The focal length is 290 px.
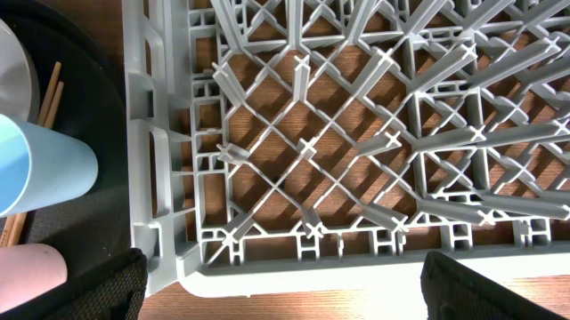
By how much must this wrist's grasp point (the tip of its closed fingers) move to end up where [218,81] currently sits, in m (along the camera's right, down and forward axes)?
(-0.043, -0.088, 0.100)

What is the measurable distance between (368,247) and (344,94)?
144 millimetres

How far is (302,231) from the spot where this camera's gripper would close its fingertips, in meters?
0.167

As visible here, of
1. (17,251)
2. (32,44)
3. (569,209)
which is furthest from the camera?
(32,44)

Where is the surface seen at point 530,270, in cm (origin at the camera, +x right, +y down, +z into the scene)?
(20.3, 9.2, 23.5)

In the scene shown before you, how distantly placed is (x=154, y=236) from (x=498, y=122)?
0.297 meters

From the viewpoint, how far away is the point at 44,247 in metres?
0.270

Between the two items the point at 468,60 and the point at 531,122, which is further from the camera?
the point at 531,122

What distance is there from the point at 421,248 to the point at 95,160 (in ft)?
1.046

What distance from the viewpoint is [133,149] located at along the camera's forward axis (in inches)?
7.01

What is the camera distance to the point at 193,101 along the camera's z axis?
263 mm

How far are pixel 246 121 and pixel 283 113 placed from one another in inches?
1.46

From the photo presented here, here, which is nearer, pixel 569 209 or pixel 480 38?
pixel 569 209

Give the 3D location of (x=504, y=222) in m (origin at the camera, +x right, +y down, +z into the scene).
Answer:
(0.203, 0.058, 0.262)

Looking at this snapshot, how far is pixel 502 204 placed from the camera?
0.748ft

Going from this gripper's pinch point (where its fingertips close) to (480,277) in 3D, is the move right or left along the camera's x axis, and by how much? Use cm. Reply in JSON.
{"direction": "right", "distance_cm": 5.0}

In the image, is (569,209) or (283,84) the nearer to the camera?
(569,209)

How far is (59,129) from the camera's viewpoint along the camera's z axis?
0.282 meters

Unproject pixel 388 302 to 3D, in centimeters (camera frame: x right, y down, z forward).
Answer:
(9.9, 13.4, 26.7)

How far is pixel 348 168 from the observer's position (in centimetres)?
26.4

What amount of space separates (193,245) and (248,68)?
0.169 meters

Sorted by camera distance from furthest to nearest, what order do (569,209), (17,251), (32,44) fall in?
1. (32,44)
2. (17,251)
3. (569,209)

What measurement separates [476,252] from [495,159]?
8.5 cm

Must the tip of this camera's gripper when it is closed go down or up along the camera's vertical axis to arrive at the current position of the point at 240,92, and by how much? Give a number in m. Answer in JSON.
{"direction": "up", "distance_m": 0.091}

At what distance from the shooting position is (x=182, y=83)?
9.48 inches

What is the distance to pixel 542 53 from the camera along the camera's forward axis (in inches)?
7.24

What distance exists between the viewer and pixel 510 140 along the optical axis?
0.702 ft
